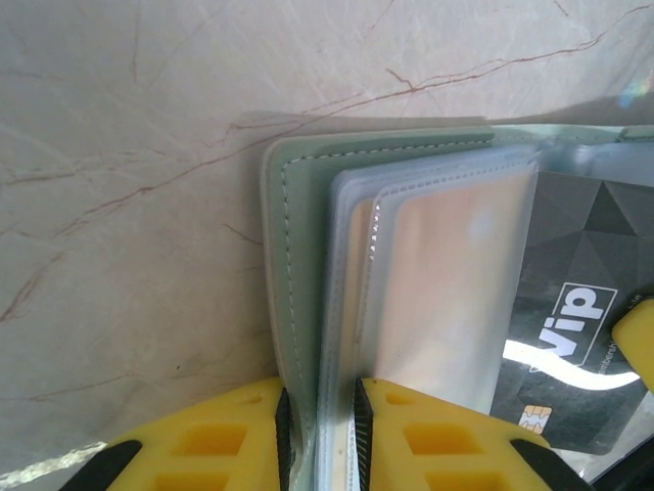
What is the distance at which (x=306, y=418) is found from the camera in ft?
0.294

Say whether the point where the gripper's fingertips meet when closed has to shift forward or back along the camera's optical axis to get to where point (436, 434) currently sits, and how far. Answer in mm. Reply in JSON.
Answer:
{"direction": "back", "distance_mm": 23}

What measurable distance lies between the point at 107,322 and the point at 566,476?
7.3 cm

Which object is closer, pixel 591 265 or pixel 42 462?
pixel 42 462

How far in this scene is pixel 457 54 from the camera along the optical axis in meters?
0.082

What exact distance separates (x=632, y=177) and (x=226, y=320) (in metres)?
0.107

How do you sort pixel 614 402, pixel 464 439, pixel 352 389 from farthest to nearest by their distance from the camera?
pixel 614 402
pixel 352 389
pixel 464 439

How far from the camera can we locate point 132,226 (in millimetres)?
64

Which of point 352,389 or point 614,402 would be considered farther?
point 614,402

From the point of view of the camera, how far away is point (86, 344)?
0.068 meters

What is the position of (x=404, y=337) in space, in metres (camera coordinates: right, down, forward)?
(0.019, 0.021, 0.093)

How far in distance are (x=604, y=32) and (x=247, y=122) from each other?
98mm

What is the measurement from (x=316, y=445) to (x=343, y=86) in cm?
7.8

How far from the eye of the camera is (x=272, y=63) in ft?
0.213

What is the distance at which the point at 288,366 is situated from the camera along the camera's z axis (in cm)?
8.4

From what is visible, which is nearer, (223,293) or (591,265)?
(223,293)

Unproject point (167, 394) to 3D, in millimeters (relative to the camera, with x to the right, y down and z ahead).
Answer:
(-31, 29, 80)

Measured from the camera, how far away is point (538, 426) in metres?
0.129

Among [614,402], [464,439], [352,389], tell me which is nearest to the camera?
[464,439]

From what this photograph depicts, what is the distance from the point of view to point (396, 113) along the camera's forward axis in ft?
0.264

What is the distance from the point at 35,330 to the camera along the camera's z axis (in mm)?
63

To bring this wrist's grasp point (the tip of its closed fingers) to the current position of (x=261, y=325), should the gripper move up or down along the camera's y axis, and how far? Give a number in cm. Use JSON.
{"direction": "up", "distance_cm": 1.9}

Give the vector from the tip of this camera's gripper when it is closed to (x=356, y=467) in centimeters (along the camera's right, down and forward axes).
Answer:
(0.8, 2.0, 0.6)

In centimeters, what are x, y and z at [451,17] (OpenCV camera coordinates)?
(2.5, -4.5, 7.8)

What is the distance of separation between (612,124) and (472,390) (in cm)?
9.0

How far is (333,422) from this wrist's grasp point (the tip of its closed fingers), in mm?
6
